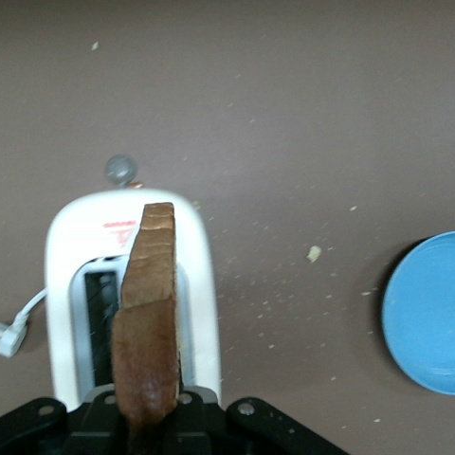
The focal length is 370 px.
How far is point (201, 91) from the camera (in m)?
0.439
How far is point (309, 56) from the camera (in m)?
0.446
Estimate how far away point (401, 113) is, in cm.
45.3
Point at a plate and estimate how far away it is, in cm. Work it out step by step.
Position in the image: (432, 294)
Edges: (430, 238), (430, 389)
Size in pixels = 389 - 238 = 151 px
Actual size ~ 18.1 cm
Distance = focal length * actual size / size in pixels = 370 * 18.1 / 151 = 44.4 cm
